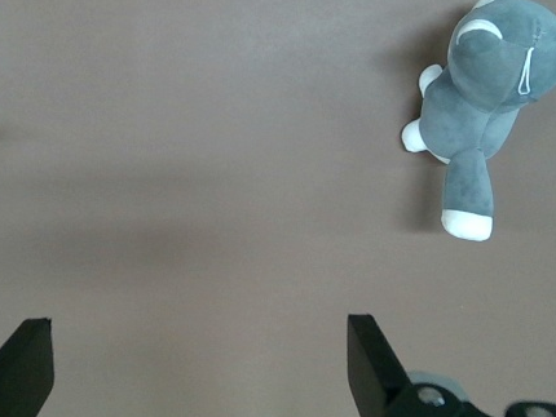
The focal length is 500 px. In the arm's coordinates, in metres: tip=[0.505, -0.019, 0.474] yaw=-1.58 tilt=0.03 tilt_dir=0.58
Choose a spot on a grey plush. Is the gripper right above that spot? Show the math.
Grey plush: at (512, 49)
Spot straight below the gripper: (227, 153)
Error right in the image ≈ 0.280 m
Error up in the image ≈ 0.114 m
Image right, in the arm's axes = (cos(yaw), sin(yaw)) = (cos(-1.58), sin(-1.58)) = (-0.009, -1.000)
Image up, in the arm's axes = (-sin(yaw), cos(yaw)) = (1.000, -0.009)
Move = error right * image right + error up * image up = 0.280 * (-0.009, -1.000) + 0.114 * (1.000, -0.009) = (0.111, -0.281) m
Target = tip + move = (0.505, -0.019) + (0.111, -0.281) = (0.616, -0.300) m
Distance to move = sqrt(0.111^2 + (-0.281)^2) = 0.302 m
Lined up (within 0.02 m)? 0.302 >= 0.02, so no
